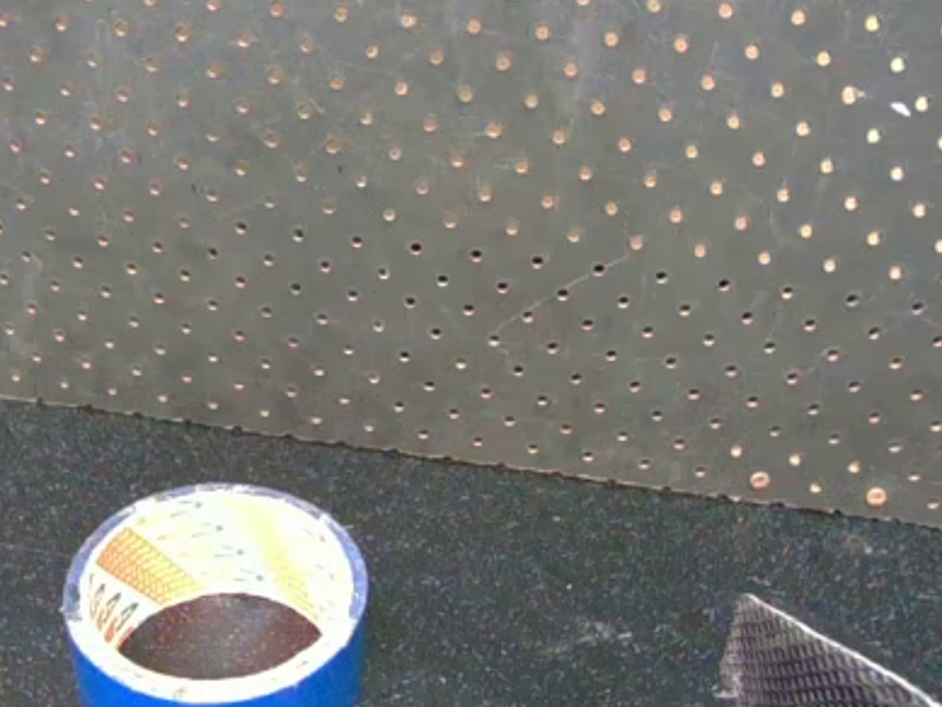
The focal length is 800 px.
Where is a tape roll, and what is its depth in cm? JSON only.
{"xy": [216, 575], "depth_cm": 29.4}
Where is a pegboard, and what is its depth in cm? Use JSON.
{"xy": [642, 211], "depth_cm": 31.9}
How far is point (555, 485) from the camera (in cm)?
37.4
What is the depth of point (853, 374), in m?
0.34
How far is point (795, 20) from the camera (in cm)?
28.2
